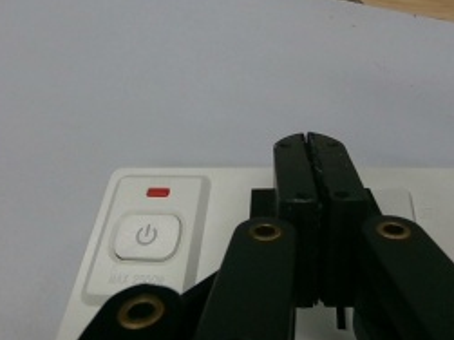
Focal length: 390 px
Input: Compared to 1 inch, is the power button wider?
(a) No
(b) Yes
Output: a
Input: Report the depth value at the power button.
(a) 8.5 inches
(b) 4.2 inches
Output: b
Input: Give me a length estimate for the power button.
Output: 0.7 inches
